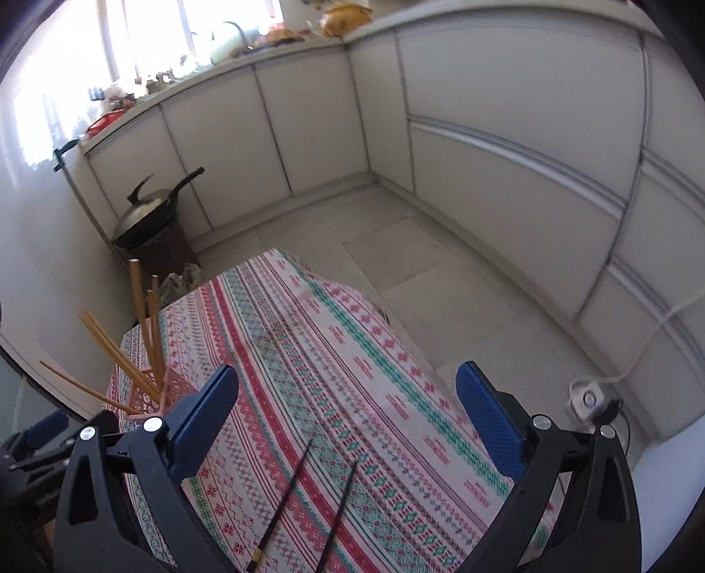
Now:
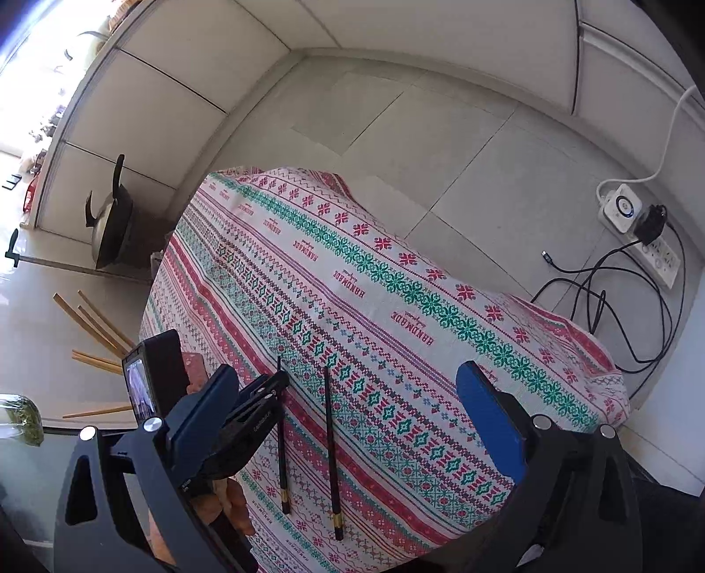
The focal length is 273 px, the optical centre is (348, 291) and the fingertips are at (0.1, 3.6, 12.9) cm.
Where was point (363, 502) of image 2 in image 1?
out of view
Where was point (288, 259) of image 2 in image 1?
[345, 368]
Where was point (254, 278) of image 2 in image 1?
[304, 367]
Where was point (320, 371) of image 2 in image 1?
[348, 463]
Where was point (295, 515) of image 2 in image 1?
out of view
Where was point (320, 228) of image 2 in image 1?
[382, 356]
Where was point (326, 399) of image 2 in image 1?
[346, 486]
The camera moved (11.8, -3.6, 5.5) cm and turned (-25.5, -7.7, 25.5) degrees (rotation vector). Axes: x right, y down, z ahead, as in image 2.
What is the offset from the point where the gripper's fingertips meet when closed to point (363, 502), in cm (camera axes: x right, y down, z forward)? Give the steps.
Same point in image 1: out of view, so can't triangulate
Depth by eye ≈ 19.7 cm
Right of the camera ≈ 1.5 cm
Down from the camera ≈ 19.7 cm
From the fingertips = (right, down, depth) − fingertips = (1.5, 19.7, 19.7) − (0.1, 3.6, 12.9) = (1.4, 16.1, 6.8) cm
Is that point where the fingertips would close? no
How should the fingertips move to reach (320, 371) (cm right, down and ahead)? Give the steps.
Same point in image 1: (348, 463)
Lens distortion: too large to triangulate
Depth by eye ≈ 24.8 cm
Right of the camera ≈ -2.6 cm
Down from the camera ≈ 7.5 cm
From the fingertips = (right, down, depth) − fingertips = (-2.6, 7.5, 24.8) − (0.1, 3.6, 12.9) = (-2.7, 3.9, 11.9) cm
Is that point where the fingertips would close? no
